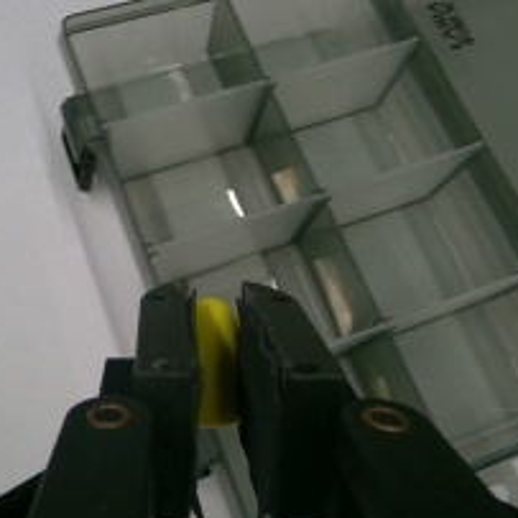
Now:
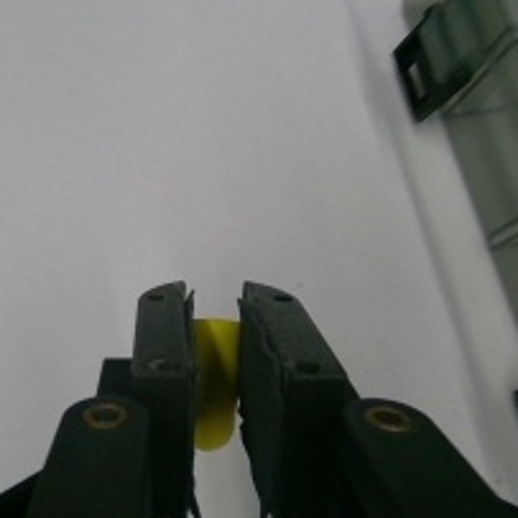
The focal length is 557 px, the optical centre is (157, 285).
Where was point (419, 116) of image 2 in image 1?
[83, 188]
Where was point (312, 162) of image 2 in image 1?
[2, 236]
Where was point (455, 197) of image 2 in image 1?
[123, 250]
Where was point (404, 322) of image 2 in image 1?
[78, 363]
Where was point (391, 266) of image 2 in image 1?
[68, 316]
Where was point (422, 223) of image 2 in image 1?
[95, 276]
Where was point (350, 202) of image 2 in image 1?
[34, 267]
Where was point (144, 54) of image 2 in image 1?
out of view
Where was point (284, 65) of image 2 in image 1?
out of view
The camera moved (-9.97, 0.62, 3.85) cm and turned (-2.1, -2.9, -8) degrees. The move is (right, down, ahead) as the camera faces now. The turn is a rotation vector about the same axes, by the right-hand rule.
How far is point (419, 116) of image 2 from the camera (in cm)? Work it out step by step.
Match in image 1: (83, 188)
Lens distortion: small
With the camera's turn undone = (83, 188) rotated by (2.1, 2.9, 8) degrees = (127, 160)
Disparity in x = 127 - 419 = -292 px
Pixels from centre = 127 - 157 = -30 px
Depth = (focal length * move right - pixels from centre * move ahead) / disparity = (557 * (-9.97) - (-30) * 3.85) / (-292) = (-5553.29 - (-115.5)) / (-292) = -5437.79 / (-292) = 18.6 cm
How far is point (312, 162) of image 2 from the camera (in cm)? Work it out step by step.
Match in image 1: (2, 236)
Lens distortion: small
With the camera's turn undone = (2, 236) rotated by (2.1, 2.9, 8) degrees = (41, 197)
Disparity in x = 41 - 312 = -271 px
Pixels from centre = 41 - 157 = -116 px
Depth = (focal length * move right - pixels from centre * move ahead) / disparity = (557 * (-9.97) - (-116) * 3.85) / (-271) = (-5553.29 - (-446.6)) / (-271) = -5106.69 / (-271) = 18.8 cm
